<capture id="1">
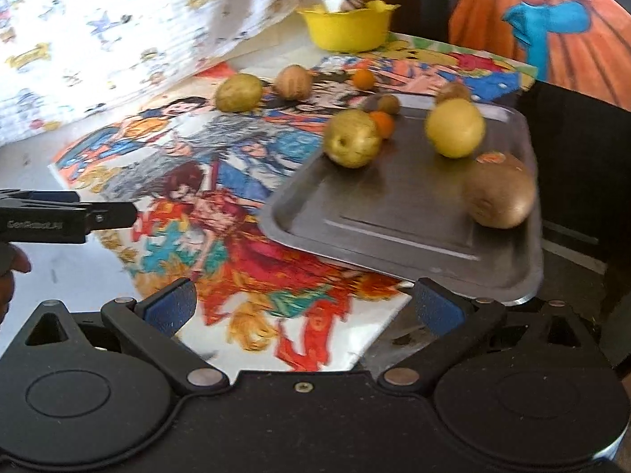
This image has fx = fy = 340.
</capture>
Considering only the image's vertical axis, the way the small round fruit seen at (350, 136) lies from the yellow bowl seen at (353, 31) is down.
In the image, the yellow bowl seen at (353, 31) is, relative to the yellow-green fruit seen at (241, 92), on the right.
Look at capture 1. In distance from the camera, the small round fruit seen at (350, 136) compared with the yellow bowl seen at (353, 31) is closer.
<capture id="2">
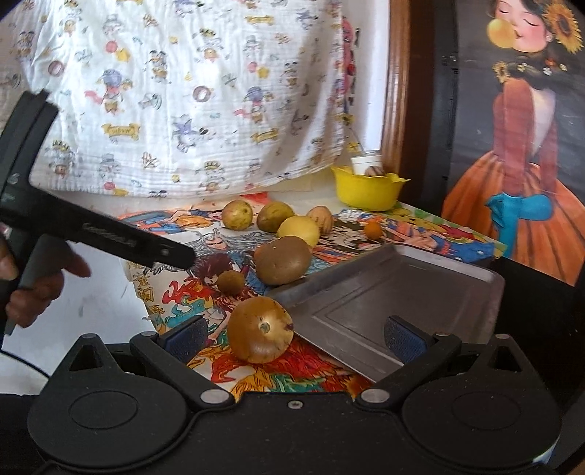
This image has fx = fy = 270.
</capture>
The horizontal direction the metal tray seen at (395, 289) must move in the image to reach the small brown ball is left.
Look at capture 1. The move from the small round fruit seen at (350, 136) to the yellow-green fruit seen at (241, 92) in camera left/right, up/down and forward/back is 12.2 centimeters left, 9.1 centimeters up and 15.4 centimeters forward.
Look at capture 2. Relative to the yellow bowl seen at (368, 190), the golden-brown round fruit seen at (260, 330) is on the left in the image.
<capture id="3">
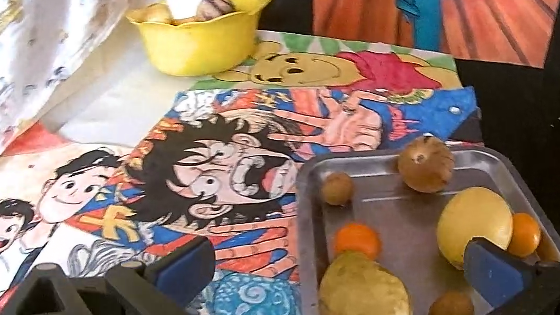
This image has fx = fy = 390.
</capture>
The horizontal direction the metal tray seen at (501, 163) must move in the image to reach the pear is left.
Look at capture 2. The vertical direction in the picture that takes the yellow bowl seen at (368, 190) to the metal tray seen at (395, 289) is down.
